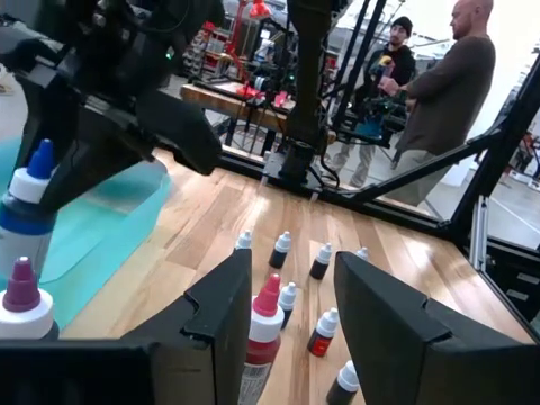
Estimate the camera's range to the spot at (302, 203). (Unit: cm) Around 72.1cm.
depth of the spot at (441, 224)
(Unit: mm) Around 794mm.
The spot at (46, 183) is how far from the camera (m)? Around 0.231m.
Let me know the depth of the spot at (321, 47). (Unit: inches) Around 22.2in.
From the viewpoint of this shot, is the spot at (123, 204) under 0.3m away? No.
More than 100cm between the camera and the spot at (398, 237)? No.
